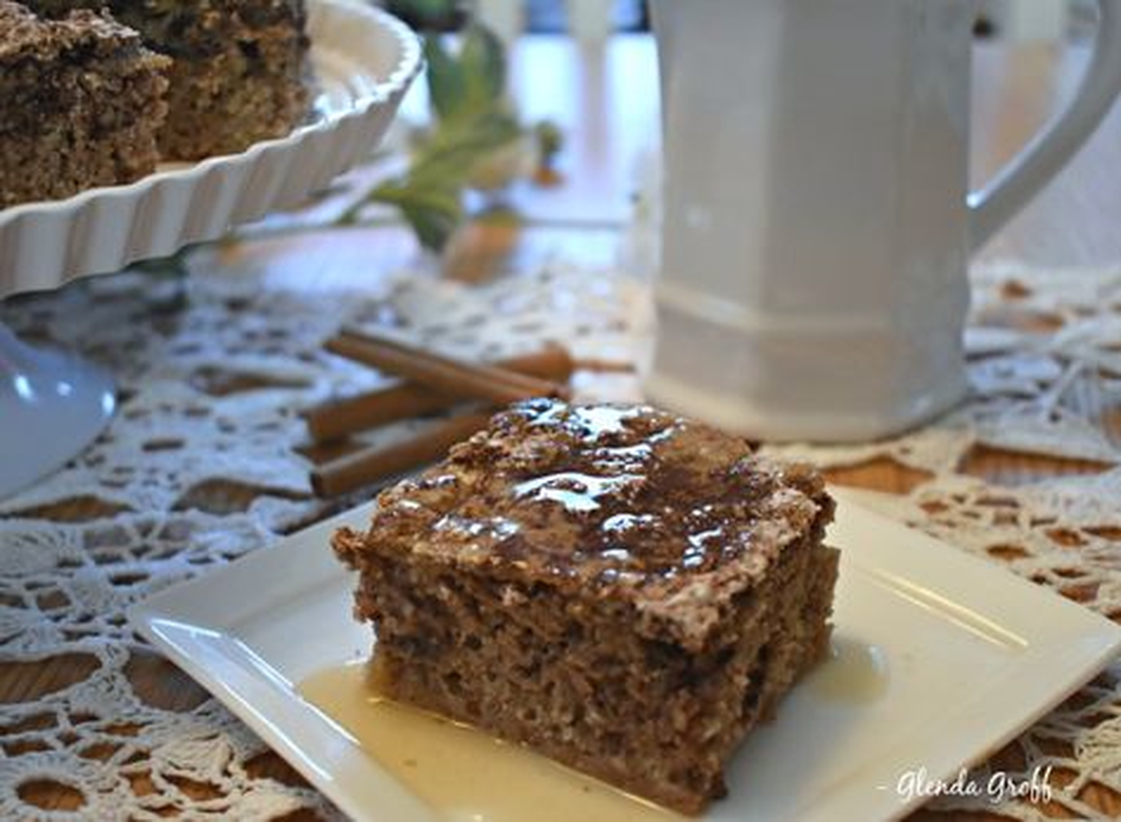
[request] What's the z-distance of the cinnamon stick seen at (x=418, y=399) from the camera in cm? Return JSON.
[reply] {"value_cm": 53.5}
